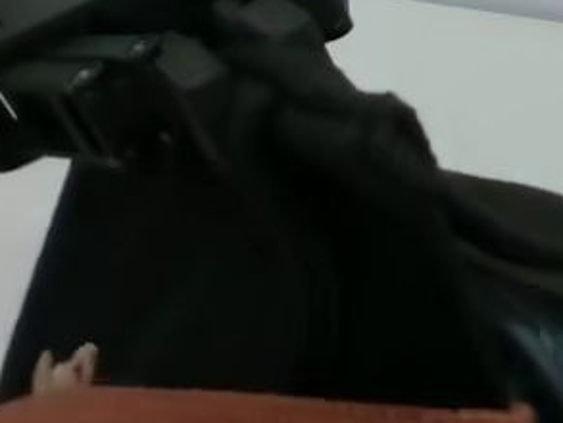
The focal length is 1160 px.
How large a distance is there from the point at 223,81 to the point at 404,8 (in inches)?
23.88

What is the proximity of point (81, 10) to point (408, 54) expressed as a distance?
52.1 cm

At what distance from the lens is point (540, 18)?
81.4cm

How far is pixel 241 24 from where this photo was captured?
0.736 ft

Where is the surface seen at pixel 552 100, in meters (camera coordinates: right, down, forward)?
(0.173, -0.070, 0.732)

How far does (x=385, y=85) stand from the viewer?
0.712 metres

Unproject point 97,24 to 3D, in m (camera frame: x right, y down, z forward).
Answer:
(-0.038, -0.039, 0.244)

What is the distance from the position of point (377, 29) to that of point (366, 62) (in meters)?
0.045

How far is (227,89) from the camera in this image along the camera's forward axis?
203mm

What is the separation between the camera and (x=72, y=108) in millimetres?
230

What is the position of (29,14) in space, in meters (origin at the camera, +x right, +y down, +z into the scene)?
(-0.053, -0.042, 0.249)

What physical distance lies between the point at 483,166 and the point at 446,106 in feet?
0.195

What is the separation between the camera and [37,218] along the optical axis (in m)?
0.569

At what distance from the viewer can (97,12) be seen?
9.57 inches

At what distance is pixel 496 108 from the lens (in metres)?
0.711

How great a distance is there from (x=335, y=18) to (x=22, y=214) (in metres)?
0.353

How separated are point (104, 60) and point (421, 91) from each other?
19.85 inches

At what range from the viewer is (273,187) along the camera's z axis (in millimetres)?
185
